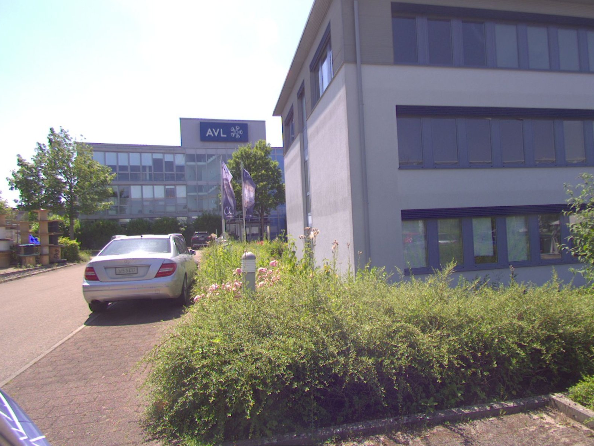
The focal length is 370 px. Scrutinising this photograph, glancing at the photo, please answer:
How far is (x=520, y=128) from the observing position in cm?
1242

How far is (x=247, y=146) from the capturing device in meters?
37.4

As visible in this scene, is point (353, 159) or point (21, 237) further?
point (21, 237)

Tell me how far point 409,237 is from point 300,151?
28.7ft

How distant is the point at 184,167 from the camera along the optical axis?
4344 centimetres

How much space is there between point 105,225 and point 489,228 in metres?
35.5

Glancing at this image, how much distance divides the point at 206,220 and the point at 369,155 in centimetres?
3102

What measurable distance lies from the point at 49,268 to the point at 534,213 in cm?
2145

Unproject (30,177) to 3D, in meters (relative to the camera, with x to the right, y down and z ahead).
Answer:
(-20.96, -3.53, 29.45)

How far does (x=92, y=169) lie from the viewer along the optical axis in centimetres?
3394

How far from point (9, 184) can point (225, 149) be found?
70.4ft

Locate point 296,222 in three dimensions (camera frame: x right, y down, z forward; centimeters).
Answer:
(-3, -2, 2080)

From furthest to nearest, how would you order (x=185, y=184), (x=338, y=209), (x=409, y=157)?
(x=185, y=184)
(x=338, y=209)
(x=409, y=157)

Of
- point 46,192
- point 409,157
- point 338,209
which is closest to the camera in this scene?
point 409,157

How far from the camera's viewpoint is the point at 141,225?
126 feet

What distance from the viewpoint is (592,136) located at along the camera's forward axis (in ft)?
42.3

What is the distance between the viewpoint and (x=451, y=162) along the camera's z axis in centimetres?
1207

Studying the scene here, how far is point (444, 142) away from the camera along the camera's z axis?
12.0 meters

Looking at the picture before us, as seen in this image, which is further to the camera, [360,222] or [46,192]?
[46,192]

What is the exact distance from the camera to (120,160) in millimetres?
41363

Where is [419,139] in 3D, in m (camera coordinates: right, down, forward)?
(3.94, -2.61, 11.80)

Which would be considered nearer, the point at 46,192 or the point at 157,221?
the point at 46,192

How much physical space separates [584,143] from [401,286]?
8483mm
